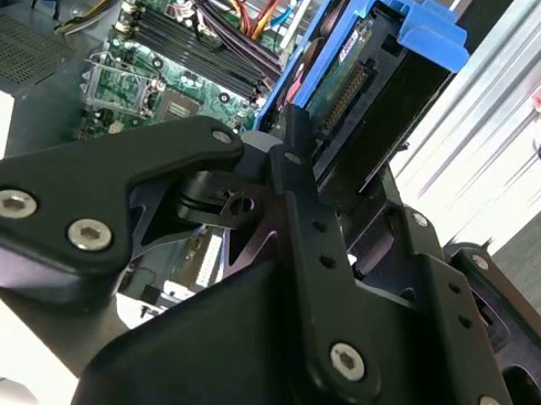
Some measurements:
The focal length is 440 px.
(1) Point (35, 97) is how far from the camera?
A. 35.6 cm B. 52.0 cm
Solution: A.
(2) Find which of point (29, 48) and point (53, 284) lies farther from the camera.
A. point (53, 284) B. point (29, 48)
Solution: B.
(3) How far back is point (147, 156) relative to point (262, 352), as seen by the camera?
A. 3.7 cm B. 2.3 cm
Solution: B.
(4) Please determine whether point (80, 163) is closer to the camera than point (210, 53).
A. No B. Yes
Solution: B.
(5) Please compute the straight-line distance between point (80, 163) and point (35, 97).
A. 32.5 cm B. 48.6 cm
Solution: A.
(6) Quick check: how far is point (262, 352) from point (210, 53)?
A. 39.8 cm B. 70.8 cm
Solution: A.
(7) What's the spatial distance between point (29, 48) and point (53, 284)?
A. 222.9 cm B. 69.4 cm C. 38.7 cm D. 124.3 cm
Solution: C.
